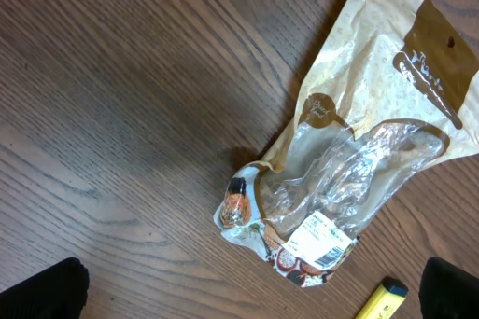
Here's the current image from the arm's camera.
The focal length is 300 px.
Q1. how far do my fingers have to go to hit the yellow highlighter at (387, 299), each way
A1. 13.1 centimetres to the right, 16.1 centimetres down, 12.8 centimetres forward

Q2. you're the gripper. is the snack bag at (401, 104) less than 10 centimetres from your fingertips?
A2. No

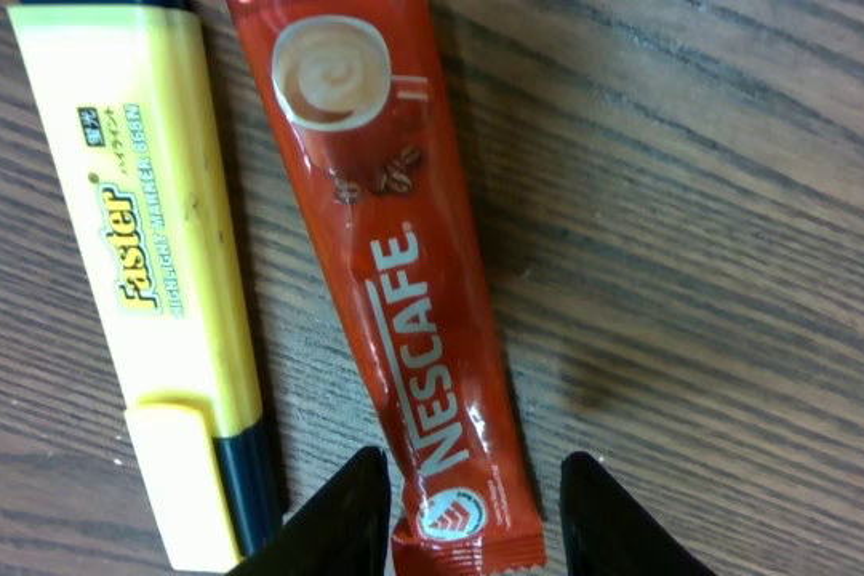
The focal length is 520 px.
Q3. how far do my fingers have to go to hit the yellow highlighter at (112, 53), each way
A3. 5.4 centimetres to the left, 7.1 centimetres up, 1.1 centimetres forward

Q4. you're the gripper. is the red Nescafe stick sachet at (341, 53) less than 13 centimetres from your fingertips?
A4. Yes

